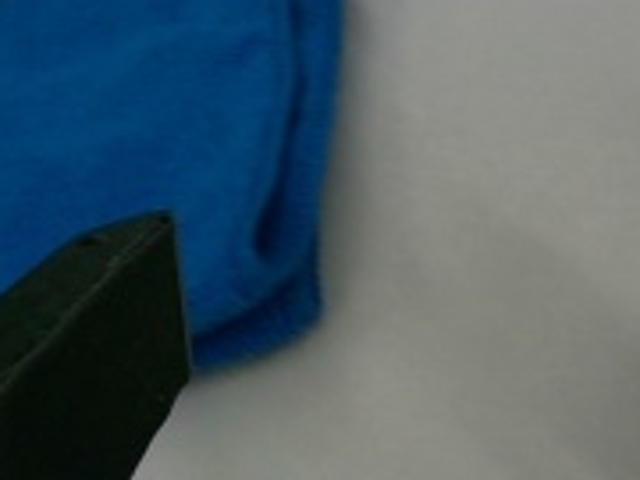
### For this image, determine the depth of the cloth located at (58,147).
8.7 inches or so.

### What depth would a depth sensor at the camera report for the spot at pixel (613,314)?
Maybe 6.0 inches.

### What is the distance between the spot at pixel (609,48) and the cloth located at (58,147), measured point to point?
Roughly 5.9 inches.

### How far off is the spot at pixel (318,432) from the spot at pixel (328,332)?
Roughly 0.9 inches in a straight line.

